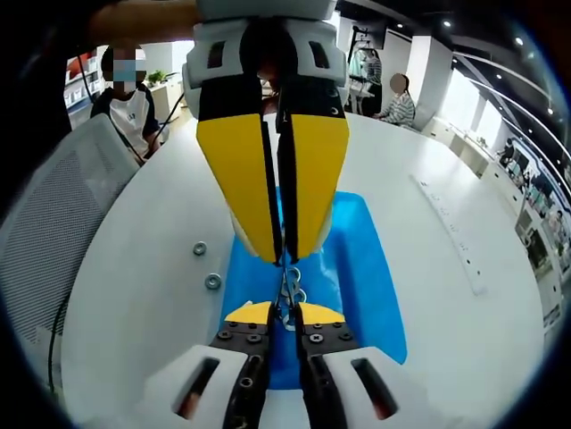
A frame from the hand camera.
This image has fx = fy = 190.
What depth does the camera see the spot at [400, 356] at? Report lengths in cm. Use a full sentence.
The spot at [400, 356] has a depth from the camera of 8.3 centimetres.
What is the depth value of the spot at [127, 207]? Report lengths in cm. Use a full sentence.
The photo places the spot at [127, 207] at a depth of 21.2 centimetres.
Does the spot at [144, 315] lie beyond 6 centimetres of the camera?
yes
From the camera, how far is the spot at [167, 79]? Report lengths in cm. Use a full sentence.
The spot at [167, 79] appears at a camera distance of 239.5 centimetres.
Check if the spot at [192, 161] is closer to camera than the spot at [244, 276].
no
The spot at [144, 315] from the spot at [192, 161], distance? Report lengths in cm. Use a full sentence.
Going straight from the spot at [144, 315] to the spot at [192, 161] covers 27.0 centimetres.
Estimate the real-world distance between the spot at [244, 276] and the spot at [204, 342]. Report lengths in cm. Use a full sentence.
Taking depth into account, the spot at [244, 276] and the spot at [204, 342] are 7.4 centimetres apart.
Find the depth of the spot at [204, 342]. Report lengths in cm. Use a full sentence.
Seen from the camera, the spot at [204, 342] lies at a depth of 12.3 centimetres.
